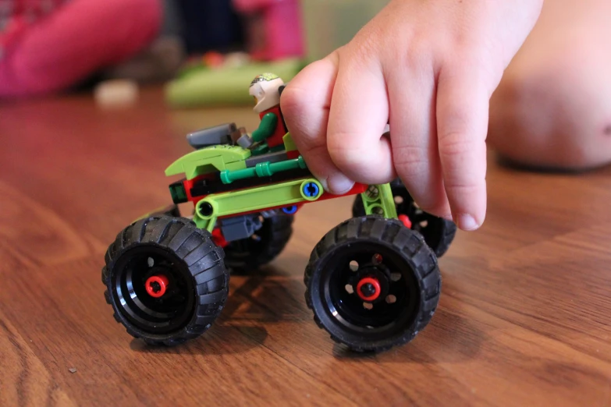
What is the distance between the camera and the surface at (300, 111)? 28.1 cm
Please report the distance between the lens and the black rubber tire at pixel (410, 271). 26.8 cm
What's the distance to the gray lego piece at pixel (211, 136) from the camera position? 31.2 cm
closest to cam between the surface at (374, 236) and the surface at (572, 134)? the surface at (374, 236)
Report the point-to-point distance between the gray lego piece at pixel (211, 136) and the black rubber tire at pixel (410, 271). 8.9 cm
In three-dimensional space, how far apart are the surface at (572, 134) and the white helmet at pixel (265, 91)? 19.3 cm
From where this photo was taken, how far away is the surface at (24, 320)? 31.9 cm
